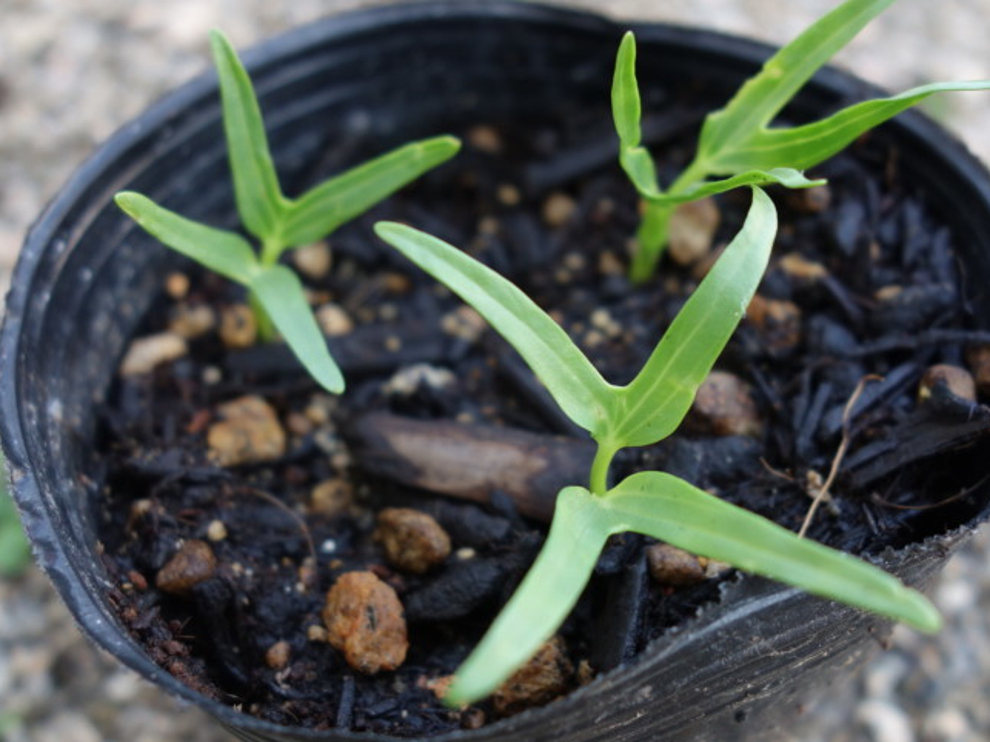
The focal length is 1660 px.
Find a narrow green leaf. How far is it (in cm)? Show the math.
Location: (762, 548)
Edges: (613, 488), (938, 618)
Size in pixels = √((938 − 613)² + (618 − 488)²) = 350 px
Physical size ≈ 2.5 cm
Distance = focal length × physical size / size in pixels = 1660 × 2.5 / 350 = 11.9 cm
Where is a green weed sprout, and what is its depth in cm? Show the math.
Location: (641, 428)
Edges: (399, 225), (929, 631)
Size in pixels = √((929 − 399)² + (631 − 225)²) = 668 px
Physical size ≈ 5.1 cm
Distance = focal length × physical size / size in pixels = 1660 × 5.1 / 668 = 12.7 cm
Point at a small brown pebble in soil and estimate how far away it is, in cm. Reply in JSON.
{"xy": [367, 622], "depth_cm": 14.4}
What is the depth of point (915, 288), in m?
0.158
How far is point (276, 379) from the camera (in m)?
0.169
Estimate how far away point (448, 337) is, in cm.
17.1
